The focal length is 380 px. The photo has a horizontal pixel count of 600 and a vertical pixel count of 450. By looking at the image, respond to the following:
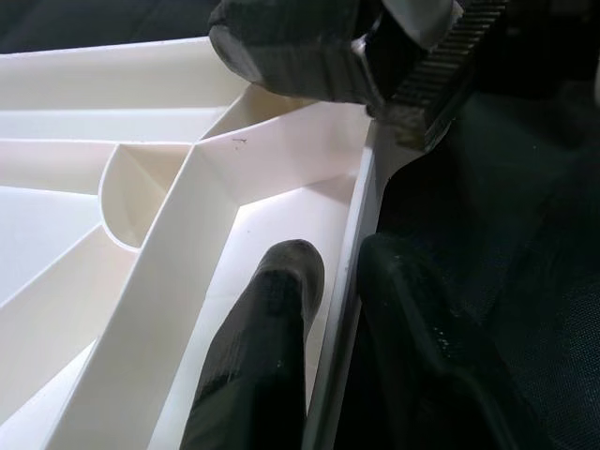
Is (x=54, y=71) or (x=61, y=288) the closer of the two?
(x=61, y=288)

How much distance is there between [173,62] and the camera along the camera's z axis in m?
0.143

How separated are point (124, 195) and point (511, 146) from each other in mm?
134

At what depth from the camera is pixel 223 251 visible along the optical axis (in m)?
0.152

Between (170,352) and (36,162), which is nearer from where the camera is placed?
(170,352)

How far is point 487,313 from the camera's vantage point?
10.1 centimetres

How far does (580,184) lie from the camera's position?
0.112 m

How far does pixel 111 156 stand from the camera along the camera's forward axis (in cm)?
13.9

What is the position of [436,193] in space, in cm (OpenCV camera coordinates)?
(4.2, -1.0, 12.2)

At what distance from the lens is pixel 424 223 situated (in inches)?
4.63

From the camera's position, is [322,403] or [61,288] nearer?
[322,403]

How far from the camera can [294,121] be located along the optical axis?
0.372 ft

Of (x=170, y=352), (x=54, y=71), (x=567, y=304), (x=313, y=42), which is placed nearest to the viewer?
(x=313, y=42)

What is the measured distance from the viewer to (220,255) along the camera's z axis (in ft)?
0.496

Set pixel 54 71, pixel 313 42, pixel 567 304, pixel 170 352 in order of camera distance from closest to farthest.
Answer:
pixel 313 42, pixel 567 304, pixel 170 352, pixel 54 71

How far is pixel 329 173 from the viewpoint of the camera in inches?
5.77

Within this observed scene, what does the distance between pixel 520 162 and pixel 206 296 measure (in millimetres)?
116

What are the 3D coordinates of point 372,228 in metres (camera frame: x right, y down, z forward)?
(0.021, 0.001, 0.116)

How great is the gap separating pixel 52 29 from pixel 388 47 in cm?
25.2

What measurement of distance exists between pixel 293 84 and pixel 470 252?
0.224 feet

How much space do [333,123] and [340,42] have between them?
0.045 m

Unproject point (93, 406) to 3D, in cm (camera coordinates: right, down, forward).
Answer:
(-5.2, 4.5, 9.4)

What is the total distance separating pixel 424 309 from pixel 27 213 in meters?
0.198
